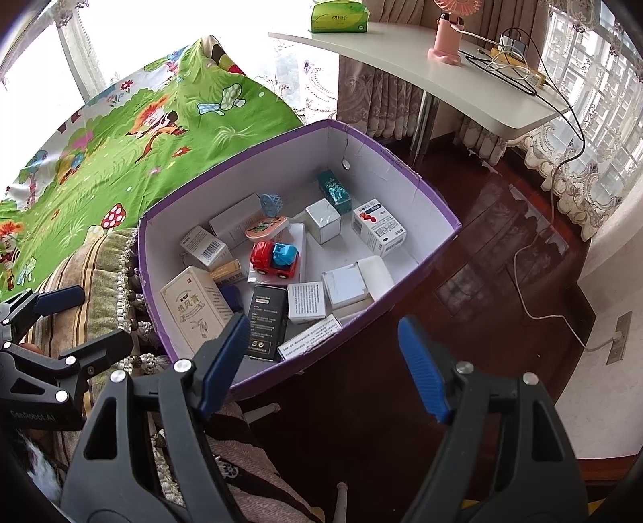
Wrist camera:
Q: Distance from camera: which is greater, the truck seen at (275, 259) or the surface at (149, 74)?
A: surface at (149, 74)
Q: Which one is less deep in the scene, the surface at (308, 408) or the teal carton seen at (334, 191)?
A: teal carton seen at (334, 191)
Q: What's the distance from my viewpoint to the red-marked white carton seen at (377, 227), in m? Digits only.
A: 0.315
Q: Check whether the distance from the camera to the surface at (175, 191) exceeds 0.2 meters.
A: yep
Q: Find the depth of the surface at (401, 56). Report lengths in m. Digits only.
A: 0.293
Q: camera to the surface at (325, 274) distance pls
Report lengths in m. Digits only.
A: 0.287
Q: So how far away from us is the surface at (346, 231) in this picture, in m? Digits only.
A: 0.360
